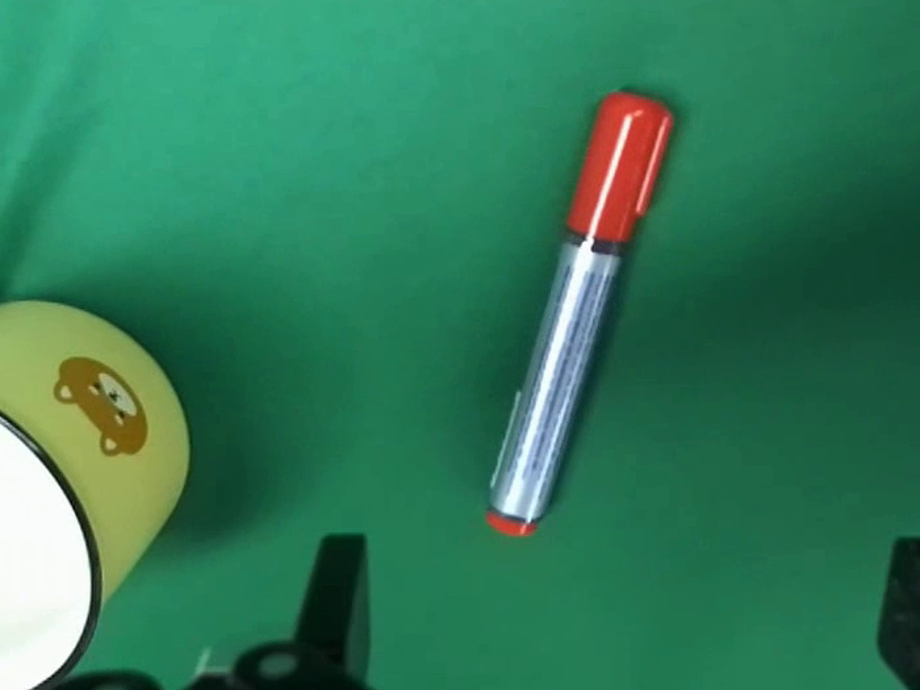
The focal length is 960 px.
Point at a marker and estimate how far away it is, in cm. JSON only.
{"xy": [631, 128], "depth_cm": 24.4}
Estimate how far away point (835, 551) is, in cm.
30.2
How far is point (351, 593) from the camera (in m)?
0.136
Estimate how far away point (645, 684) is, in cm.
32.9
